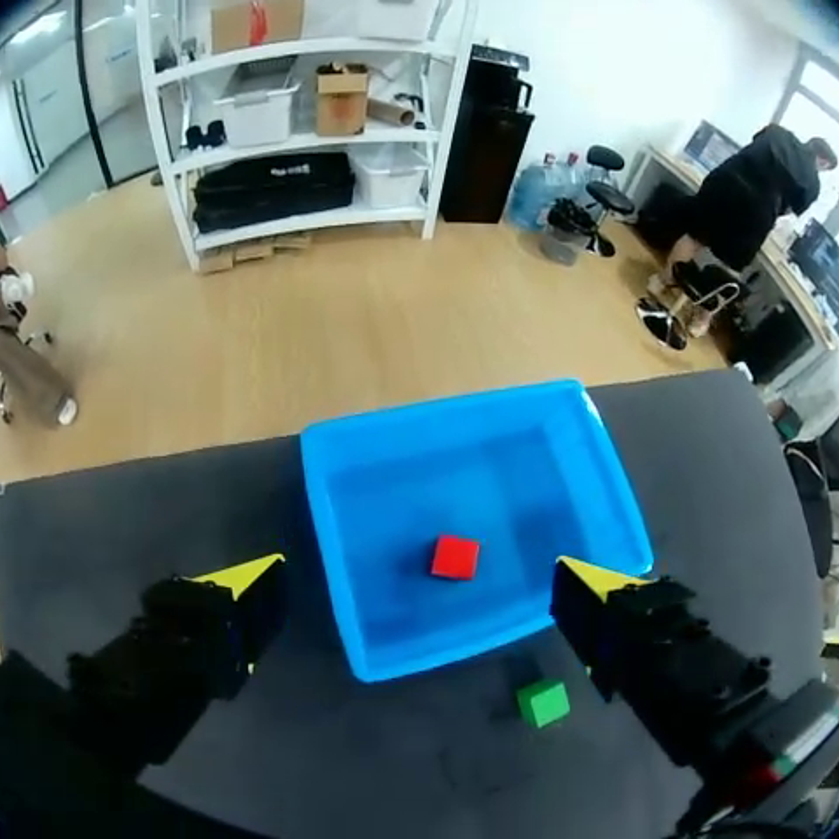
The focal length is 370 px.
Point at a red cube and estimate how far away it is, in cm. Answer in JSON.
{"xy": [457, 556], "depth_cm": 24.7}
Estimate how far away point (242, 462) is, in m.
0.292
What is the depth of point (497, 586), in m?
0.270
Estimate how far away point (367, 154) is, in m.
1.294
